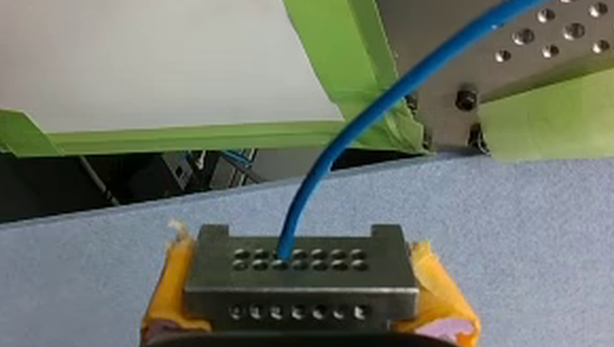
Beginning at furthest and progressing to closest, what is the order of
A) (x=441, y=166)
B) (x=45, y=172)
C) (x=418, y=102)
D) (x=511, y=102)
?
(x=45, y=172) → (x=441, y=166) → (x=418, y=102) → (x=511, y=102)

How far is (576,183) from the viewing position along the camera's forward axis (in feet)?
1.178

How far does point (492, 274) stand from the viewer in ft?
1.386

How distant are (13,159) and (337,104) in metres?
0.468

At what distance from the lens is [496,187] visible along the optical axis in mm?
369

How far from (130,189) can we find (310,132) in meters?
0.525

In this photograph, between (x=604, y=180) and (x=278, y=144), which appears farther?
(x=278, y=144)

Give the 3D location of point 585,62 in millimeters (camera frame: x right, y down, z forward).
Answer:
(123, -49, 288)

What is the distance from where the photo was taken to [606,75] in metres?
0.287

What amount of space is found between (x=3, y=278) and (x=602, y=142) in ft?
1.383

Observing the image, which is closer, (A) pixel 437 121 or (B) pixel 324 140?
(A) pixel 437 121

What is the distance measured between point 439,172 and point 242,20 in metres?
0.141

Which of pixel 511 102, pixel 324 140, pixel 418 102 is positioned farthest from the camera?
pixel 324 140

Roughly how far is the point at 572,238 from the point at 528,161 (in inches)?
2.83

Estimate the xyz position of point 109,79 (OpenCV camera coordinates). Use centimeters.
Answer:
(-12.4, -5.9, 39.7)

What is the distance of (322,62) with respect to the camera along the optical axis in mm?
328

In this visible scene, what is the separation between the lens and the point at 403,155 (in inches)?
14.85

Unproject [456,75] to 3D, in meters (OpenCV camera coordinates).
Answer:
(0.072, -0.048, 0.313)

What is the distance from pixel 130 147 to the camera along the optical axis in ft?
1.499

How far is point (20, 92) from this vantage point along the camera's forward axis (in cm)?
44.1

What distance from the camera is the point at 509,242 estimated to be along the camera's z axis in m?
0.399

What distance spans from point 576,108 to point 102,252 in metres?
0.318
